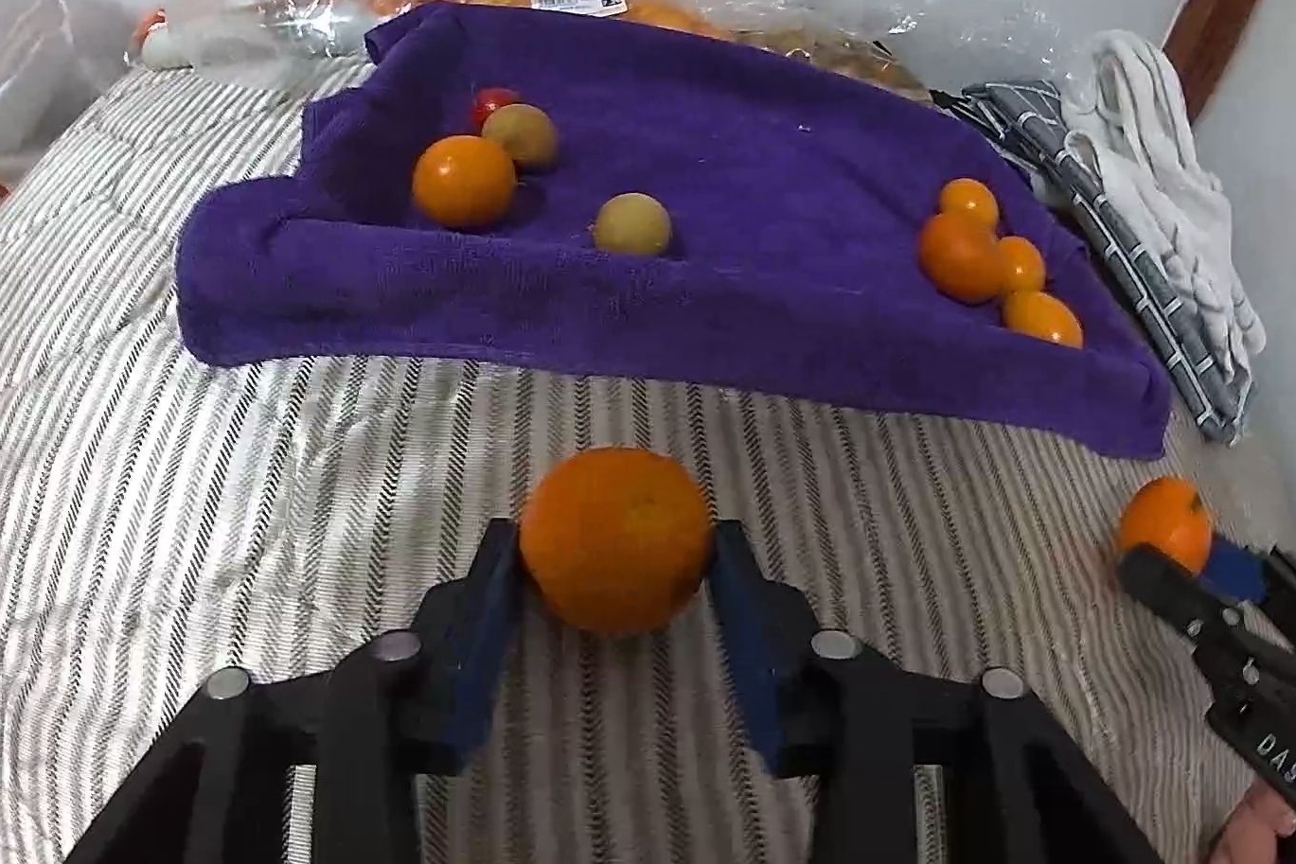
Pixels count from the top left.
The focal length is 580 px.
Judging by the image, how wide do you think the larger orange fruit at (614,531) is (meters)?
About 0.036m.
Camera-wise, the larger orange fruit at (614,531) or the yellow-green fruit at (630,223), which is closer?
The larger orange fruit, by the look of it.
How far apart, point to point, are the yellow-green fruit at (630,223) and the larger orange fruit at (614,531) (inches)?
~4.0in
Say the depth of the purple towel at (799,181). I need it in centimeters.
I'd estimate 24.8cm.
